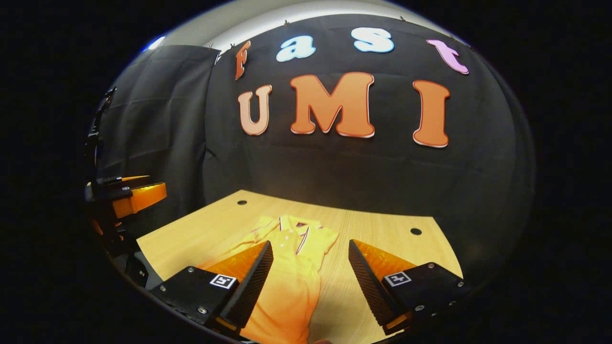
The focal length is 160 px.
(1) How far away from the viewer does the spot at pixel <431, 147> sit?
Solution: 41.7 cm
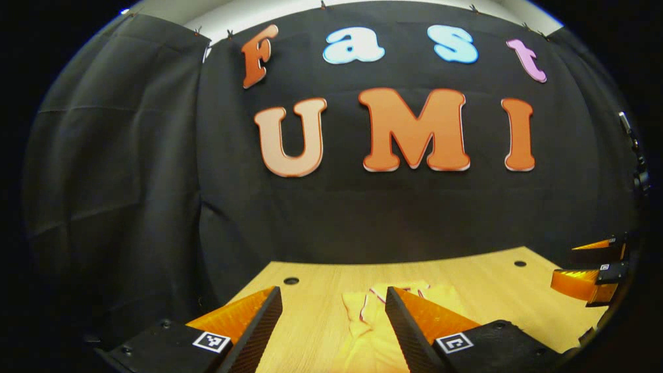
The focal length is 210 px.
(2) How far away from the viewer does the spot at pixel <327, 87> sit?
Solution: 74.2 cm
